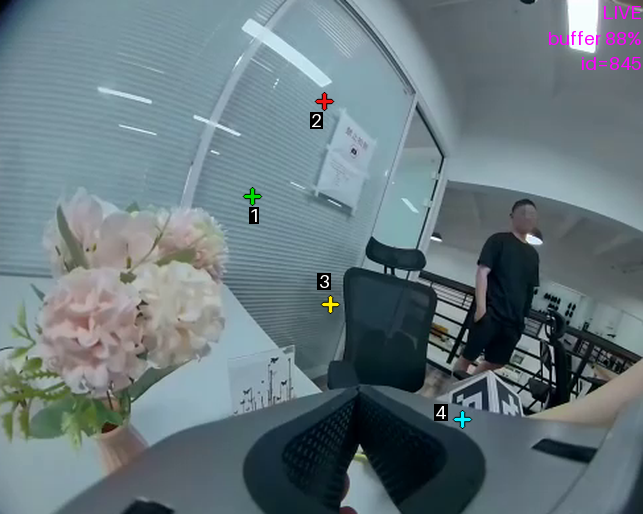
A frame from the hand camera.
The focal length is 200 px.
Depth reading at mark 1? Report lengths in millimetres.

About 852 millimeters

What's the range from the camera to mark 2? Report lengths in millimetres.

About 907 millimeters

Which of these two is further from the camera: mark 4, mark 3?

Mark 3

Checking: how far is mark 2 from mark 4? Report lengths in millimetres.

About 1210 millimeters

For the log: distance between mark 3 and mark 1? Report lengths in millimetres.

About 809 millimeters

